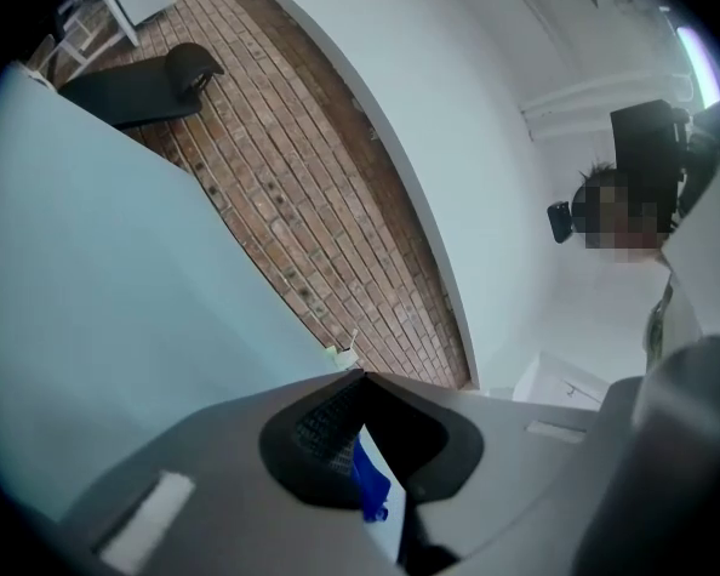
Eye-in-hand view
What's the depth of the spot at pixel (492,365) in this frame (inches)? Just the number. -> 48.6
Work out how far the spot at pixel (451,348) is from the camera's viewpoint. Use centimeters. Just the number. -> 117.9
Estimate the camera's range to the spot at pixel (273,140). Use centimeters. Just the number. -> 52.2
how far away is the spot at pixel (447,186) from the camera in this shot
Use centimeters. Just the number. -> 66.1
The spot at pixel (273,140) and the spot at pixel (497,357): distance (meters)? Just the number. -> 1.931
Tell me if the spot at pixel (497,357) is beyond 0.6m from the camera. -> yes
